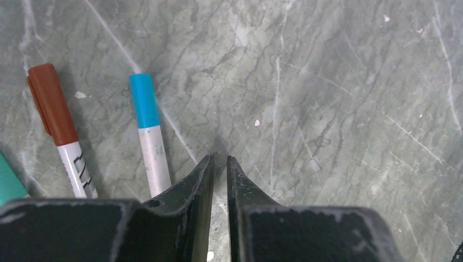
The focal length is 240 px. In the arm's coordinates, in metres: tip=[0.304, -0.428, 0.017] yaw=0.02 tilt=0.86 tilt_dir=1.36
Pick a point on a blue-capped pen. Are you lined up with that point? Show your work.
Blue-capped pen: pixel (148, 134)
Spot straight below the gripper: (218, 158)
Offset right in the picture ~ -0.044 m
Offset up in the picture ~ 0.017 m
Picture right, in the arm's axes = (cos(yaw), sin(yaw)) = (cos(0.02), sin(0.02)) = (1.000, 0.020)
Picture up, in the arm's axes = (-sin(yaw), cos(yaw)) = (-0.020, 1.000)
Move = offset right * picture right + offset up * picture up = -0.044 * (1.000, 0.020) + 0.017 * (-0.020, 1.000) = (-0.044, 0.016) m
Goal = tip + move = (0.304, -0.428) + (-0.044, 0.016) = (0.260, -0.412) m
Length of the move = sqrt((-0.044)**2 + 0.016**2) = 0.047 m
Lined up (within 0.02 m)? 0.047 >= 0.02, so no
